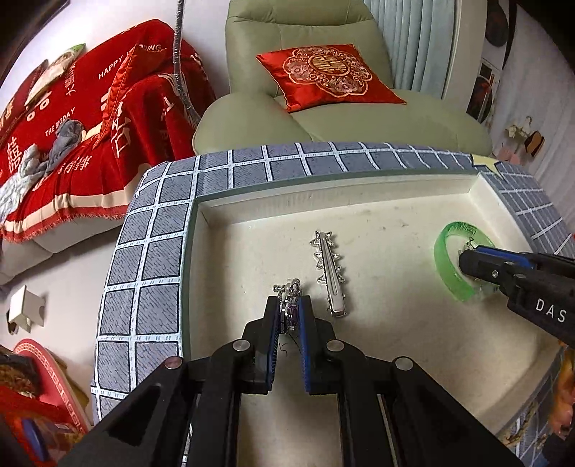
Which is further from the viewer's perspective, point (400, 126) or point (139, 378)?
point (400, 126)

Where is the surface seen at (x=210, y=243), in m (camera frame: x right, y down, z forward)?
(-0.059, -0.002, 0.157)

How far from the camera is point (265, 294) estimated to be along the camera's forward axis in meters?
0.139

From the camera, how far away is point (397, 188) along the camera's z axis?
0.174 metres

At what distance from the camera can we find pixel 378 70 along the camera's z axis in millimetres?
751

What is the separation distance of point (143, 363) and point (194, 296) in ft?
0.214

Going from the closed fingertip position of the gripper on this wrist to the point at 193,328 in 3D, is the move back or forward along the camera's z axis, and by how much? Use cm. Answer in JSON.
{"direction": "back", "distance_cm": 2.8}

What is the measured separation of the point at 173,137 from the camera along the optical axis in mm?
512

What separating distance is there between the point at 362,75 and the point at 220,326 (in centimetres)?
82.7

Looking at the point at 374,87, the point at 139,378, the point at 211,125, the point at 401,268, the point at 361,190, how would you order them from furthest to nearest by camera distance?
the point at 374,87
the point at 211,125
the point at 361,190
the point at 401,268
the point at 139,378

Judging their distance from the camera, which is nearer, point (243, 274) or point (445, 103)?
point (243, 274)

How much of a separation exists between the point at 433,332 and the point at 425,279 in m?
0.040

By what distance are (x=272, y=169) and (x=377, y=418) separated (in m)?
0.222

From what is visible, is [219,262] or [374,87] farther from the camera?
[374,87]

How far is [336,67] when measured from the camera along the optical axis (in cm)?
55.6

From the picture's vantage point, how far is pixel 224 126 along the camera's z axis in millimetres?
417

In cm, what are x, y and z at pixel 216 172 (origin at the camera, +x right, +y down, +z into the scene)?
(-7.8, -7.8, 21.8)

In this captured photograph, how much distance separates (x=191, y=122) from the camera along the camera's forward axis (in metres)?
0.521

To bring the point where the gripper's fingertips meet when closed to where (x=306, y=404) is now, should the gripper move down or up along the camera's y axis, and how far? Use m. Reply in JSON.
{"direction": "down", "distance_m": 0.052}

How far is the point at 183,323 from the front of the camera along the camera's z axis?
9.8cm

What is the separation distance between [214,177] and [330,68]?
0.656 m

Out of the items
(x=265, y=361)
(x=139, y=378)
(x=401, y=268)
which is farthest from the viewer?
(x=401, y=268)

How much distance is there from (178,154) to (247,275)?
58.2 centimetres

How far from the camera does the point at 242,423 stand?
0.092 metres

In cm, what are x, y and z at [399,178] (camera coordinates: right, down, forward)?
(9.3, -5.8, 16.7)

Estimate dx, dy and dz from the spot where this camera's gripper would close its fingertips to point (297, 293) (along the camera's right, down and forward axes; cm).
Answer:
(0.4, -0.5, 0.5)

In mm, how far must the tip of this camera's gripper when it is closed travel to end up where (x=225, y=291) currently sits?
43
